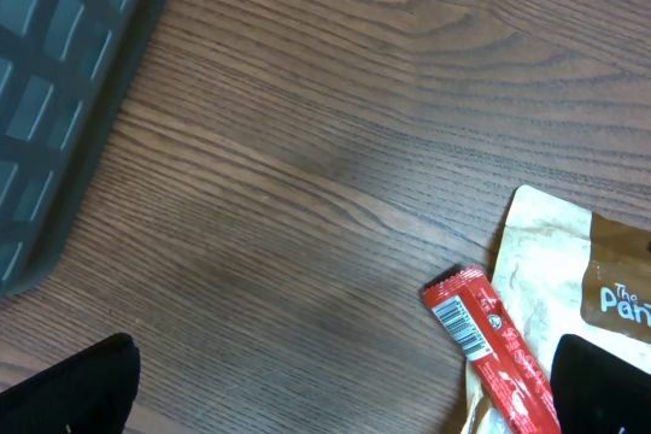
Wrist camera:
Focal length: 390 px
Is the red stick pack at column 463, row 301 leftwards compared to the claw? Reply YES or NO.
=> NO
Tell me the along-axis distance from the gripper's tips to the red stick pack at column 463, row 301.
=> 95 millimetres
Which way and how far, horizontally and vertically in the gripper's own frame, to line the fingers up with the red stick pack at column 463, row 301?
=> right by 65 millimetres; down by 58 millimetres
